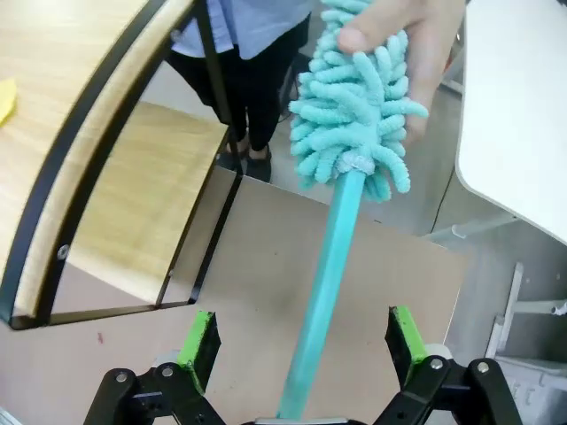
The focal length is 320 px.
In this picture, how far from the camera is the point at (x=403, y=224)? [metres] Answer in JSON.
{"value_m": 1.388}
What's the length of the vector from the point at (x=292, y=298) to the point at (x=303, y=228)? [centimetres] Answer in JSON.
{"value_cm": 10.4}
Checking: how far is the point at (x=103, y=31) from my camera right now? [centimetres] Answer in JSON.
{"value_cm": 14.3}
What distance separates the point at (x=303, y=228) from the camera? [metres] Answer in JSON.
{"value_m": 0.472}
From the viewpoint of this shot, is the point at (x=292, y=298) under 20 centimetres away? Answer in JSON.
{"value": false}
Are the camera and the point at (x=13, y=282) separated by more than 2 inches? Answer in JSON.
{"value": true}
